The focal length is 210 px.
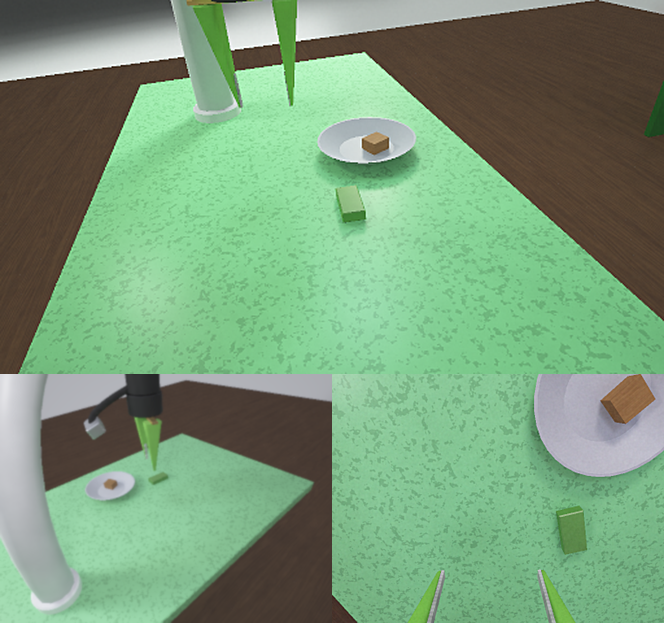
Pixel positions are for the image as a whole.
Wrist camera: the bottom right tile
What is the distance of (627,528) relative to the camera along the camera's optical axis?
280mm

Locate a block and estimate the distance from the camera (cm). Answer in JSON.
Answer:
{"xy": [571, 530], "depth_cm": 26.0}

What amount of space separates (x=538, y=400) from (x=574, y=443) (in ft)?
0.20

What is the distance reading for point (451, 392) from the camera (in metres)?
0.20

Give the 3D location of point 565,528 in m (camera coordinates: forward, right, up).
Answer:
(0.258, 0.081, -0.036)

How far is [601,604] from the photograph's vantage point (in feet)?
1.10

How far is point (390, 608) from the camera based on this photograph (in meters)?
0.32

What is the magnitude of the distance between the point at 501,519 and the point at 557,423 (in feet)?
0.42

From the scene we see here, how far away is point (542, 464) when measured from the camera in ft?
0.78

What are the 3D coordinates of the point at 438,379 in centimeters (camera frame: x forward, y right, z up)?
(19.9, -5.6, 11.4)

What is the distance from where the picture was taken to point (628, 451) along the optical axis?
0.22 m

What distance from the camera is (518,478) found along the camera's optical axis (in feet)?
0.80

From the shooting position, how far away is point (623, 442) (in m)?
0.23
